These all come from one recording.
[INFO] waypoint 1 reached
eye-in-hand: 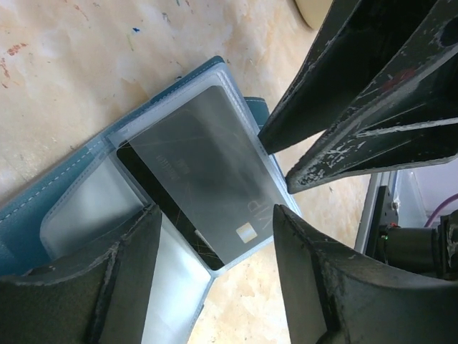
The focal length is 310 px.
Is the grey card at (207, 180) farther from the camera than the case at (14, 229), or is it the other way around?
The grey card is more distant.

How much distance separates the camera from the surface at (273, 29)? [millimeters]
277 mm or so.

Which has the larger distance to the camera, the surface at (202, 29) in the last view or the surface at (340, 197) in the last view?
The surface at (340, 197) in the last view.

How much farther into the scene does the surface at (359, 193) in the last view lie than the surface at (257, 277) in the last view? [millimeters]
About 185 mm.

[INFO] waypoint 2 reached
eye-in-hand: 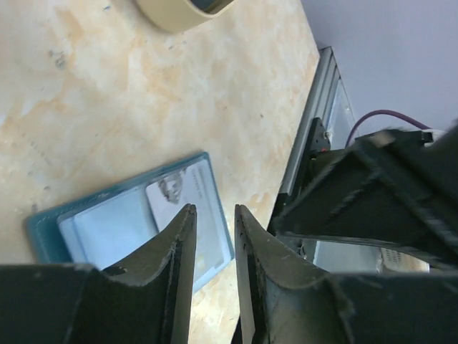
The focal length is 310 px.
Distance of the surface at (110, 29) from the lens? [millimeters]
It's roughly 207 mm from the lens.

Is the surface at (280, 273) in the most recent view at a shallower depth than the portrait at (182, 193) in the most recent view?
yes

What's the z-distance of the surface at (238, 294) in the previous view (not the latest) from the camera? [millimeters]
Depth: 198 mm.

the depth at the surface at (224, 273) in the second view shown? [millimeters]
Looks like 290 mm.

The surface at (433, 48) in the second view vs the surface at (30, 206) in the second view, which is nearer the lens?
The surface at (30, 206) in the second view is closest.

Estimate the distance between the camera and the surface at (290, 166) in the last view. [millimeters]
Roughly 446 mm from the viewpoint.

